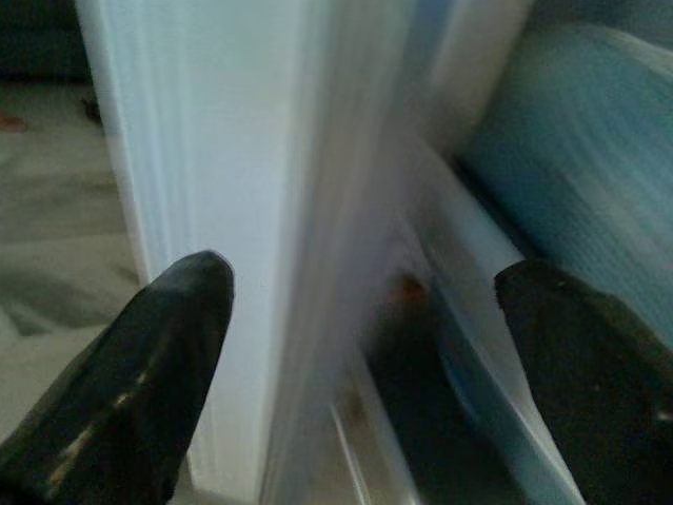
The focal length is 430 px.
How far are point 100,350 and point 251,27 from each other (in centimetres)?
8.8

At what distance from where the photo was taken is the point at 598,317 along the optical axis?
71 mm

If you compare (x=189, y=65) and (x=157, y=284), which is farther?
(x=189, y=65)

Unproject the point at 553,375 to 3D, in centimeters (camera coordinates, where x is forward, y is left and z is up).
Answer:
(8.1, -4.1, -2.4)

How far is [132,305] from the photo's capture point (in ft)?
0.24

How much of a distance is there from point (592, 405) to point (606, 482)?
1.2 cm

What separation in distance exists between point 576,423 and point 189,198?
0.473 ft

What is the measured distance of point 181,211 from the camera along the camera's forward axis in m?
0.17

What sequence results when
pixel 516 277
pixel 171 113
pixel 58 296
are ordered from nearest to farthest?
1. pixel 516 277
2. pixel 171 113
3. pixel 58 296

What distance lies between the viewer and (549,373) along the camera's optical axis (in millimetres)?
82

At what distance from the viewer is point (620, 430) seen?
0.07 metres

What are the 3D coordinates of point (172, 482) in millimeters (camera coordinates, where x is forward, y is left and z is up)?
(71, 28, -39)

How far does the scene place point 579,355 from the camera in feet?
0.24

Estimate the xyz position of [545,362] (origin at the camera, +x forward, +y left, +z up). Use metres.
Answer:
(0.084, -0.041, -0.022)

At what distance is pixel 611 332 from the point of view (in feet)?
0.22

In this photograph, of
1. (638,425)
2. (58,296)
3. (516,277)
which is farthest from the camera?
(58,296)

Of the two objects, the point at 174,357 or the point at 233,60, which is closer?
the point at 174,357

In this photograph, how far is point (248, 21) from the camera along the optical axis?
0.356ft

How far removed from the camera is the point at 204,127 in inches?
5.45

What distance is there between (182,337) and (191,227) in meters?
0.11

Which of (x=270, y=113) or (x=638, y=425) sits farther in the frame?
(x=270, y=113)

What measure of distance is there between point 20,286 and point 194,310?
115.5 cm

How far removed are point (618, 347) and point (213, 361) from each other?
0.241ft
